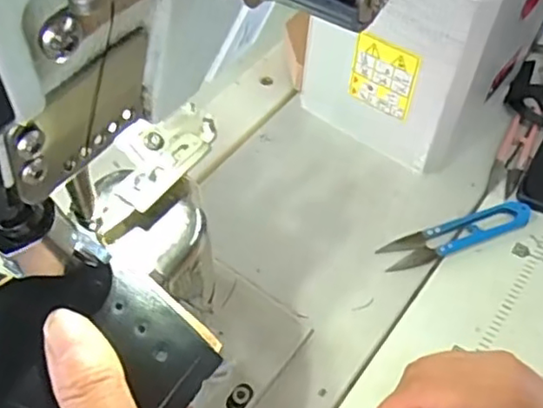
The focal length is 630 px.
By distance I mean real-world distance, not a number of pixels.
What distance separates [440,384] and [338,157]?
0.226m

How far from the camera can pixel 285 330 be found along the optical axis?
16.21 inches

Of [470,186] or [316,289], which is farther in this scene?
[470,186]

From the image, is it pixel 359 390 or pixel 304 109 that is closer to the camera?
pixel 359 390

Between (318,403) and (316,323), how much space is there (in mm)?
53

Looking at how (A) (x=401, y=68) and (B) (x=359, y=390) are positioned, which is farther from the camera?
(A) (x=401, y=68)

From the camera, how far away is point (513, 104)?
1.761ft

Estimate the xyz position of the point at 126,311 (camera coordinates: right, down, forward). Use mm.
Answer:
(-52, 38, 228)

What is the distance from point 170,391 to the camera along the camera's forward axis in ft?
0.715

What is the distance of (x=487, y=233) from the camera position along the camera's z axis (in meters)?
0.459

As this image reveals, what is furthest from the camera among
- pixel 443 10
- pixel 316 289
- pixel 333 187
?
pixel 333 187

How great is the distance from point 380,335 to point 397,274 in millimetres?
49

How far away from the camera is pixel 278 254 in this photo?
1.476ft

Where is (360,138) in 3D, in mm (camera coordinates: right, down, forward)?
(72, -52, 505)

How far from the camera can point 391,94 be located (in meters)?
0.459

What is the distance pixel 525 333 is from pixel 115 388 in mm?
301

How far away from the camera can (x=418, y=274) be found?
443 mm

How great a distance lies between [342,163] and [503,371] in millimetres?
220

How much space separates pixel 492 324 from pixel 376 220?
110mm

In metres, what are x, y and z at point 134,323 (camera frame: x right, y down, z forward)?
(-0.049, 0.043, 0.227)

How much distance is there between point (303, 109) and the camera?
20.75 inches

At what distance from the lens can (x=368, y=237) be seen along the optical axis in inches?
18.19

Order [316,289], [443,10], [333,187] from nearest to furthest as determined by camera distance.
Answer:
[443,10] → [316,289] → [333,187]
